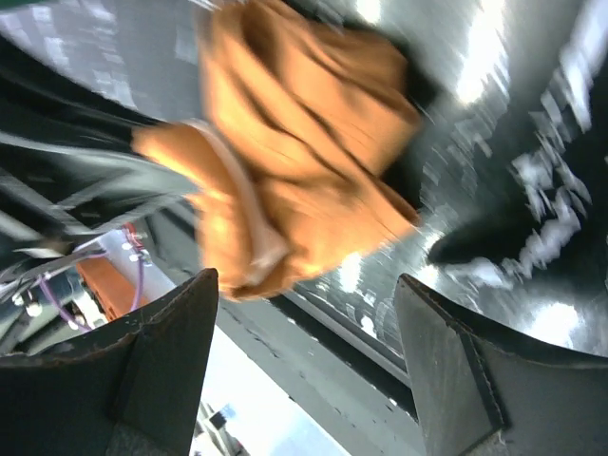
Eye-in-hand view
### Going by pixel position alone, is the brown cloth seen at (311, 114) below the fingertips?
no

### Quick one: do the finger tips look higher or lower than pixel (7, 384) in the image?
higher

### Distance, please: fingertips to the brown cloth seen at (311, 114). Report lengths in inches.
2.5

